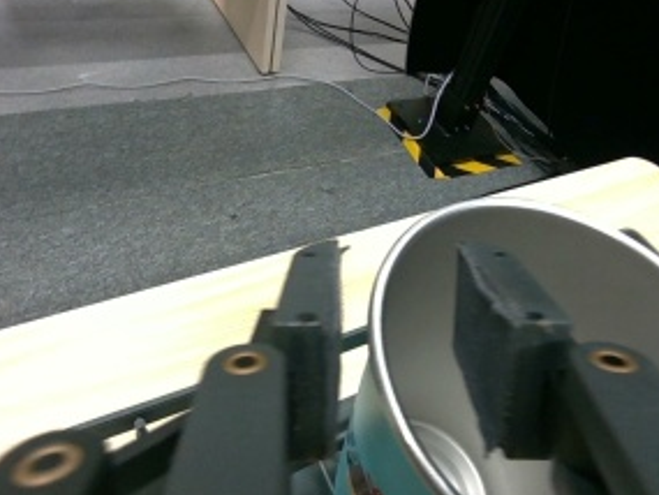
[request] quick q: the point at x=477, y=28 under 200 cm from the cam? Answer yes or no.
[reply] Yes.
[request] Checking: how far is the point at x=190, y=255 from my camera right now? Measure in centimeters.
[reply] 108.6
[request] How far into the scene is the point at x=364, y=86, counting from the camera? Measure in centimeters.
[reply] 161.7
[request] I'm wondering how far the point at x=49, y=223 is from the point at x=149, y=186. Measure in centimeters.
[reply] 21.9
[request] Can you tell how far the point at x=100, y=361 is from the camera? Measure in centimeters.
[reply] 24.5
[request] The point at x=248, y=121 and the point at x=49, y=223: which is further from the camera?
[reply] point at x=248, y=121
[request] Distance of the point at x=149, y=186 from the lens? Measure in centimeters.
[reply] 118.9
